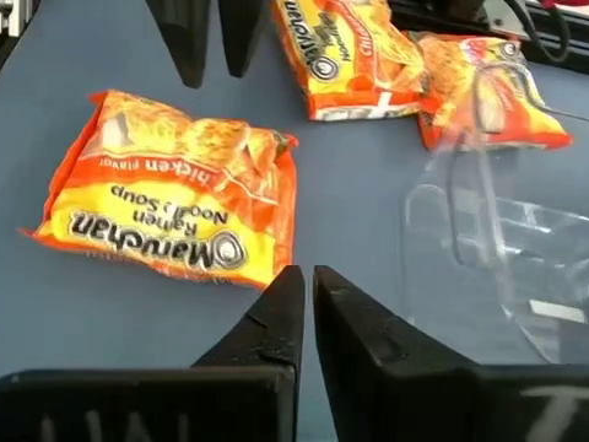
Of the point at <59, 321> and the point at <311, 179>, which lies nearer to the camera? Answer: point at <59, 321>
Of the two, the point at <535, 57> and the point at <396, 311>, which one is farther back? Answer: point at <535, 57>
Let me know the depth of the point at <469, 397>. Use m. Just the number. Answer: 0.037
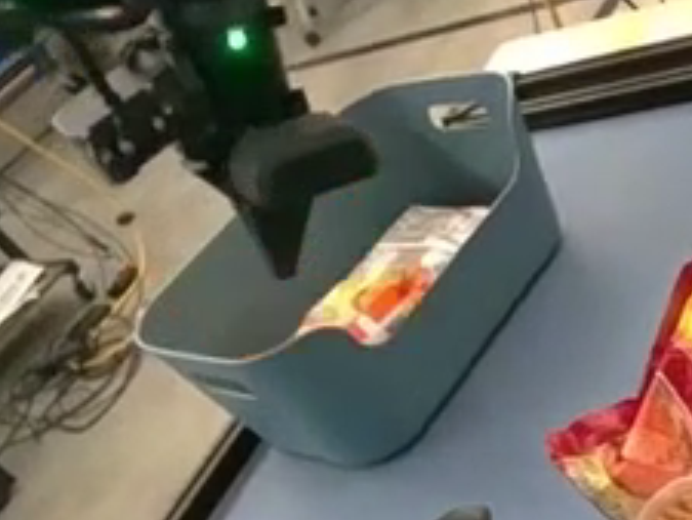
Of the point at <607, 41> and the point at <275, 512>, which lies nearer to the camera? Answer: point at <275, 512>
Of the two, the point at <29, 195> and the point at <352, 506>, which one is farther back? Answer: point at <29, 195>
Let me know the depth of the point at <269, 407>. Use m. Just the number. Answer: 0.616
